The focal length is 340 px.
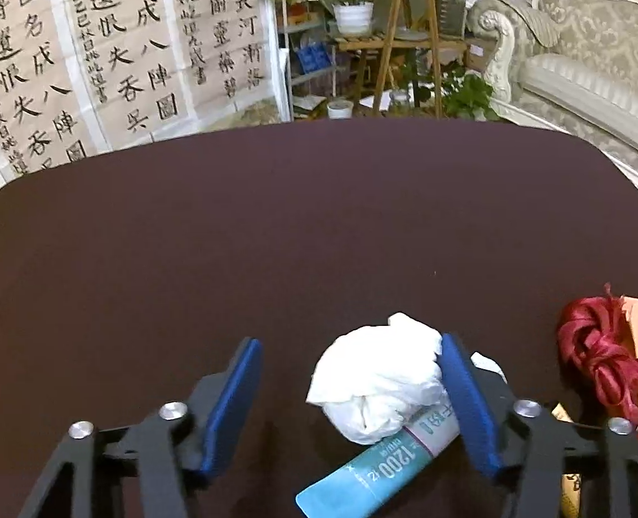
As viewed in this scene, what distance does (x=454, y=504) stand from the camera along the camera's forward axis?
0.095 m

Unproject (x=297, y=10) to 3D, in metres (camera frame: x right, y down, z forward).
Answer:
(-0.113, -1.022, 1.135)

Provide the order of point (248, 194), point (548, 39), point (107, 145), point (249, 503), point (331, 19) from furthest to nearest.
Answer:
1. point (548, 39)
2. point (331, 19)
3. point (107, 145)
4. point (248, 194)
5. point (249, 503)

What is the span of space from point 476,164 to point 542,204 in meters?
0.061

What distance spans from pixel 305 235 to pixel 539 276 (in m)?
0.136

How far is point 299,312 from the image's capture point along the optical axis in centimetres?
16.0

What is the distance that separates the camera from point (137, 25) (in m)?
0.657

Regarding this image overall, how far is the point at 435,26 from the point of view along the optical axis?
3.305 ft

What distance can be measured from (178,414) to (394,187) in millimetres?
190

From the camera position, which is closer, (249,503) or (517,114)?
(249,503)

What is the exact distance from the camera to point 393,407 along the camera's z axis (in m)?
0.103

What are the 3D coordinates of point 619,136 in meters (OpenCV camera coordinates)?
(1.255, -0.529, 0.949)

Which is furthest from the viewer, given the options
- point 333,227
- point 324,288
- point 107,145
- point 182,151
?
point 107,145

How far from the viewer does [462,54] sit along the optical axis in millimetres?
2192

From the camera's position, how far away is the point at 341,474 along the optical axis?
0.104m

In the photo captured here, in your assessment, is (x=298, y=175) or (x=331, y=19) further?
(x=331, y=19)

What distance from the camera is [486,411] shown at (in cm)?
7.0

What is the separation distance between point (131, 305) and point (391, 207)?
0.538 feet

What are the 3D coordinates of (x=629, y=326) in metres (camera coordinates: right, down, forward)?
(0.137, 0.031, 0.102)

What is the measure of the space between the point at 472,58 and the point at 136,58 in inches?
94.75

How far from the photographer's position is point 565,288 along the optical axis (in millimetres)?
153

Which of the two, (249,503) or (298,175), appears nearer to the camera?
(249,503)

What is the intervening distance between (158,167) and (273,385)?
0.219m
